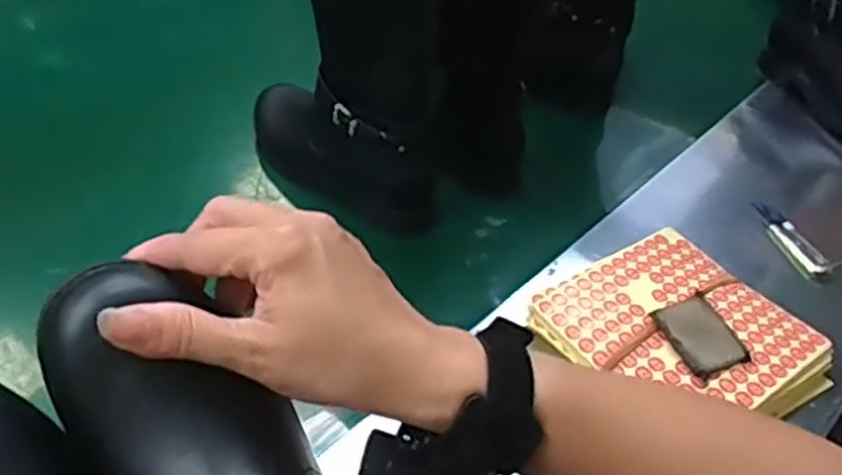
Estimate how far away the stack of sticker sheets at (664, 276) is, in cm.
59.2
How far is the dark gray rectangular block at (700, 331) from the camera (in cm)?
57.2
